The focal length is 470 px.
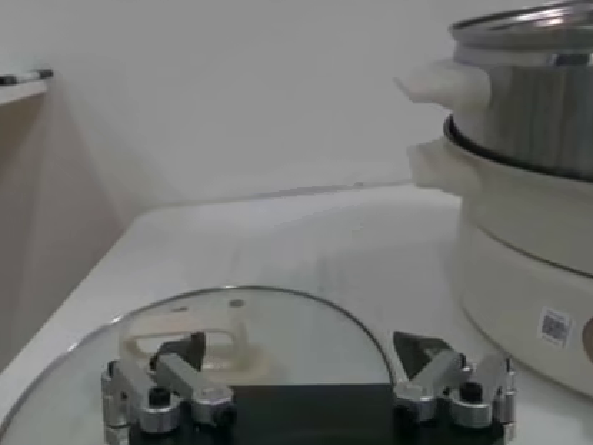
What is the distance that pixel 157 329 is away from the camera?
0.30m

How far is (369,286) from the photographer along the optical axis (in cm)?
44.8

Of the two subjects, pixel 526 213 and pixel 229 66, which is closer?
pixel 526 213

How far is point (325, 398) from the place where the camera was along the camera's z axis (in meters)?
0.17

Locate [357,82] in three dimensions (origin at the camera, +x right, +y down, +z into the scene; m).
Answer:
(0.081, -0.185, 0.631)

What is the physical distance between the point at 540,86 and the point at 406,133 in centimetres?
41.0

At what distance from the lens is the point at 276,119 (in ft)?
2.15

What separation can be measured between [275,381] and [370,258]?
0.20m

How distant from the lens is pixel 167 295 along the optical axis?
476mm

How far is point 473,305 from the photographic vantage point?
358 millimetres

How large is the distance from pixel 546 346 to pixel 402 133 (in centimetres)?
40.9

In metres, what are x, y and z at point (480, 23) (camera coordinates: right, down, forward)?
(0.147, -0.159, 0.383)

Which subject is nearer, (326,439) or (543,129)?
(326,439)

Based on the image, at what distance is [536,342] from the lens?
30.3 cm

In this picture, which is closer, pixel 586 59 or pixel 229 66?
pixel 586 59

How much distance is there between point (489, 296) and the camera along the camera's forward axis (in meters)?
0.33

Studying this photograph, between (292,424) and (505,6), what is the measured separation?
598 millimetres

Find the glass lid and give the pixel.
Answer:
(286, 335)
